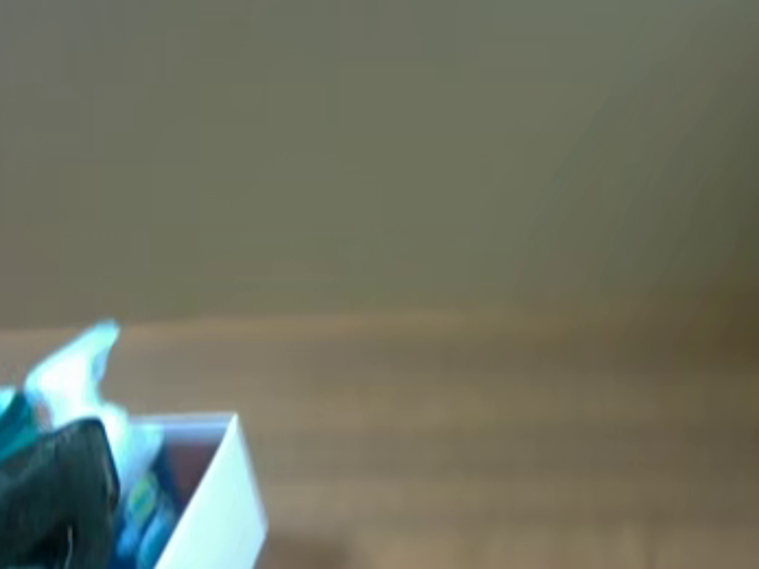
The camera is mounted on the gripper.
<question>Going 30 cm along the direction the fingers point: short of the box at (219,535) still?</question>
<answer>no</answer>
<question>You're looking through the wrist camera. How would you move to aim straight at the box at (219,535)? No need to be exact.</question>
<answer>left: 14 cm, down: 26 cm</answer>
